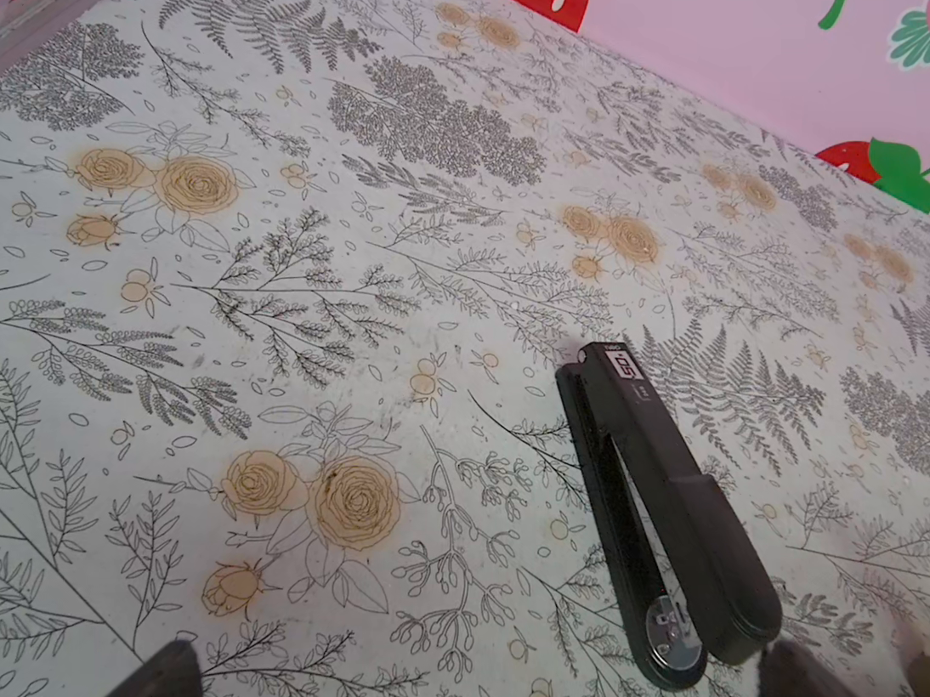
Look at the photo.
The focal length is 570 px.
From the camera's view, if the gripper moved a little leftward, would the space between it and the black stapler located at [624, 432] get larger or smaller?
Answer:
larger
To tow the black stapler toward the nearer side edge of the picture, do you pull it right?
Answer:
yes
